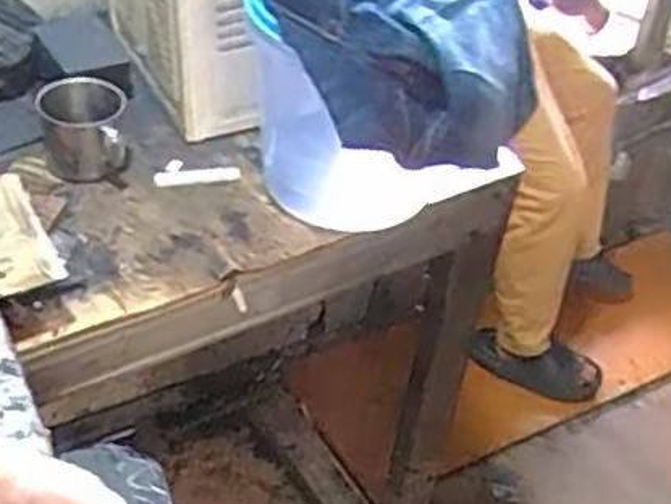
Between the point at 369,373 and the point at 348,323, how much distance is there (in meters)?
0.11

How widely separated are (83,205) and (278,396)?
86.9 cm

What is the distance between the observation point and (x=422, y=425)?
166.1cm

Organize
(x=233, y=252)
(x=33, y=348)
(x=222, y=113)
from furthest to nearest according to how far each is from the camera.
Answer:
(x=222, y=113)
(x=233, y=252)
(x=33, y=348)

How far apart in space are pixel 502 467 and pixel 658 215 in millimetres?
817

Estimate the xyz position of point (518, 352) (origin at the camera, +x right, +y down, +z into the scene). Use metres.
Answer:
(0.354, 0.198, 1.777)

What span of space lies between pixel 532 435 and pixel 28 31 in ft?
3.88

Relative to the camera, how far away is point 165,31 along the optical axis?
89.6 cm

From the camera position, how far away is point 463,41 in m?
0.69

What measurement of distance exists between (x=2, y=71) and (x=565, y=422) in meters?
1.22

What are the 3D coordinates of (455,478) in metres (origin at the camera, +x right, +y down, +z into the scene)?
(0.213, 0.407, 1.616)

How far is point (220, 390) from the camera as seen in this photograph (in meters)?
1.67

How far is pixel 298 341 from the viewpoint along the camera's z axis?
66.70 inches

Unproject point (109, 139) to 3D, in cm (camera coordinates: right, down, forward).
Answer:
(-21.3, -10.5, 84.3)

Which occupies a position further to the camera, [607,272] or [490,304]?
[607,272]

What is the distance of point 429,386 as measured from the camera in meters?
1.69

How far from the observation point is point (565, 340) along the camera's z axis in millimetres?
1794

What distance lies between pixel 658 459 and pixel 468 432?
389 mm

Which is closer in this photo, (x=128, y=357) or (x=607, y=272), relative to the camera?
(x=128, y=357)

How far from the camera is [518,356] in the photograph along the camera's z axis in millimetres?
1781

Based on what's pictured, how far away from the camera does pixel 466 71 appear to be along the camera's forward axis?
2.213 feet

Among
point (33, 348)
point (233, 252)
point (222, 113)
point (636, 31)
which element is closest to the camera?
point (33, 348)

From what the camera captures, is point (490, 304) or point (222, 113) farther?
point (490, 304)
